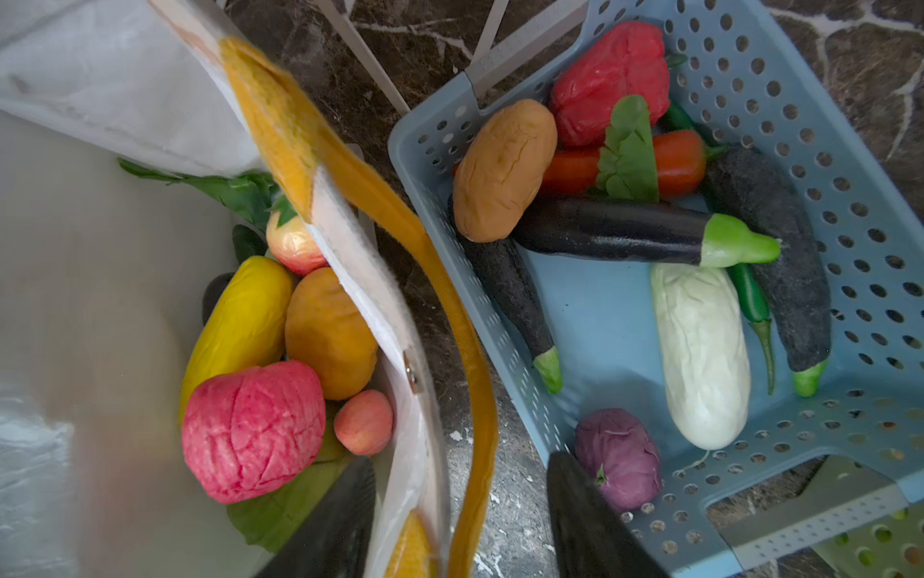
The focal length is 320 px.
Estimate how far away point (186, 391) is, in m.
0.199
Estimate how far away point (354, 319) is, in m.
0.216
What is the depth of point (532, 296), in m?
0.244
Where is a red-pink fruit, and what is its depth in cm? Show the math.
Pixel: (364, 422)
Opposite edges: (346, 402), (387, 443)
Size in the image = √((387 - 346)² + (443 - 402)²) = 58 px
Physical size ≈ 3.8 cm
Distance = focal length · physical size / size in the image = 320 · 3.8 / 58 = 21.0 cm
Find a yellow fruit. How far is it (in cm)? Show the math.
Pixel: (328, 335)
Opposite edges: (295, 289), (359, 390)
Size in the image = √((359 - 295)² + (390 - 289)²) = 120 px
Physical size ≈ 7.8 cm
Distance = focal length · physical size / size in the image = 320 · 7.8 / 120 = 20.8 cm
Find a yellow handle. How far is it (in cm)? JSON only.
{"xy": [296, 139], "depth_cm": 8.8}
